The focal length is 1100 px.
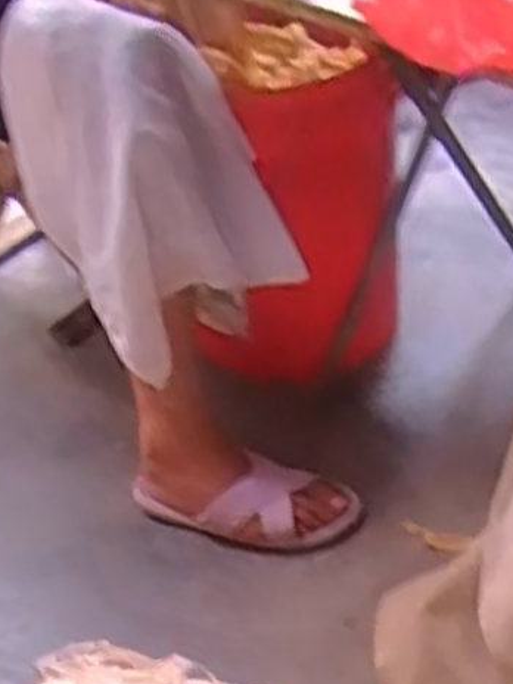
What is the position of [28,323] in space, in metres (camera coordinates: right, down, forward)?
(-0.268, -0.018, 1.361)

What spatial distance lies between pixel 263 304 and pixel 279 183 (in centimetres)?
13.0

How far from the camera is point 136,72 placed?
37.88 inches

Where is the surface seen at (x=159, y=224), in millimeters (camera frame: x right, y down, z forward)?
(-85, -103, 1030)

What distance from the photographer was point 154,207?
39.95 inches

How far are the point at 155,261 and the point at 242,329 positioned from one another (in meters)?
0.189

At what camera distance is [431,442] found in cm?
118.3

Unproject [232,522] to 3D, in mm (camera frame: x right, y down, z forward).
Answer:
(-24, 174, 1057)

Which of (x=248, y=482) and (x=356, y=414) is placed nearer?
(x=248, y=482)

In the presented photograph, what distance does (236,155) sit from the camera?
104.7 cm

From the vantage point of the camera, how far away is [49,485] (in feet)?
3.908

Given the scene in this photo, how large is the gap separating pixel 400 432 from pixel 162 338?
34.1 cm

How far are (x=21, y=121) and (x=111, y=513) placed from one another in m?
0.392

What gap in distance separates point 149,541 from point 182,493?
58mm

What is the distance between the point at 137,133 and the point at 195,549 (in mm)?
385

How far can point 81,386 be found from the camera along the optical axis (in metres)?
1.271

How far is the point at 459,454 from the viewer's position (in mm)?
1163

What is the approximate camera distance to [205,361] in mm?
1191

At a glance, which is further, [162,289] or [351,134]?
[351,134]

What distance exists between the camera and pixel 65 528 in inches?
43.50
